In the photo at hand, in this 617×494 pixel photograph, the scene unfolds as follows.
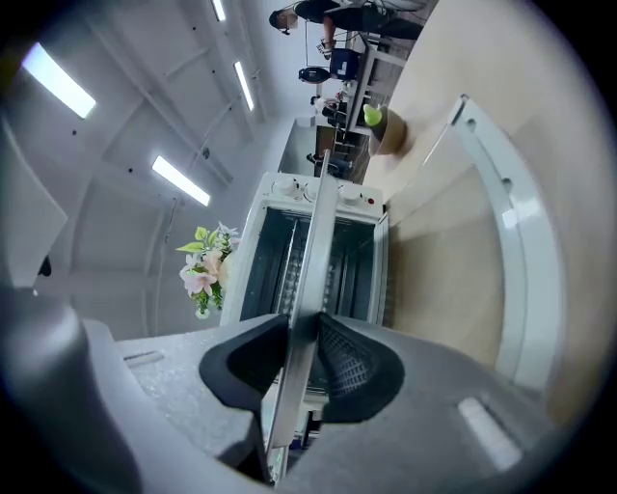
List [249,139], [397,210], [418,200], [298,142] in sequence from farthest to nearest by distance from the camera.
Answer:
1. [298,142]
2. [249,139]
3. [397,210]
4. [418,200]

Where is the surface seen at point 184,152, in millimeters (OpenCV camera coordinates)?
(-2304, -1736, 2026)

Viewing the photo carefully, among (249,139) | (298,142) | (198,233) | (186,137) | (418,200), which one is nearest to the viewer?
(418,200)

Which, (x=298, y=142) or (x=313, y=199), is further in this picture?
(x=298, y=142)

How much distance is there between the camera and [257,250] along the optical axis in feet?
0.861

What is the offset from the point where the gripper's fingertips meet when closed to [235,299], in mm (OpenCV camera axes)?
(-109, 40, 114)

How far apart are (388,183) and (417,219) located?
153 mm

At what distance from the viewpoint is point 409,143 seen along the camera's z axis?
0.203m

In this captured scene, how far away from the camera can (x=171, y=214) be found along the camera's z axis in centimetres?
225.3

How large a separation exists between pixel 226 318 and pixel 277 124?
5.381 m

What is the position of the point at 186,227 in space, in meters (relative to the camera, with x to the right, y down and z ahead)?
(-2.627, -0.369, 2.687)

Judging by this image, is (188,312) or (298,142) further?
(298,142)

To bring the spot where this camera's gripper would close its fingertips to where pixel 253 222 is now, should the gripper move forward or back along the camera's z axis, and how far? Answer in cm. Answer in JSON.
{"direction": "forward", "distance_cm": 15.3}

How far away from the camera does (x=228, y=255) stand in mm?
346

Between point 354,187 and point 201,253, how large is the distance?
1.219ft

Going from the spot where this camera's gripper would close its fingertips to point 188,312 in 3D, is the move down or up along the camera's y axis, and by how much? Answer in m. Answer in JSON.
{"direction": "down", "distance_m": 1.576}

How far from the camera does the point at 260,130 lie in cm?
377.7

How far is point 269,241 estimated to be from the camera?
0.302 meters

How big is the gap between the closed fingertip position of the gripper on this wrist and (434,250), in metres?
0.170

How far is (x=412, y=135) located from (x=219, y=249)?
48.9 cm

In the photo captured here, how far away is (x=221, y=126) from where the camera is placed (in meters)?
2.568

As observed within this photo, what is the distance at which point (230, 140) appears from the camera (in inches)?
119.88

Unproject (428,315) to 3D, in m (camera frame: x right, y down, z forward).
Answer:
(0.140, 0.081, 0.127)

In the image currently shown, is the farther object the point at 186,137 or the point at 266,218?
the point at 186,137

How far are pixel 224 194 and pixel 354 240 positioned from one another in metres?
3.980

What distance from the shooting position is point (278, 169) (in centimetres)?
361.6

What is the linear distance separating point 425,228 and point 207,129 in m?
3.901
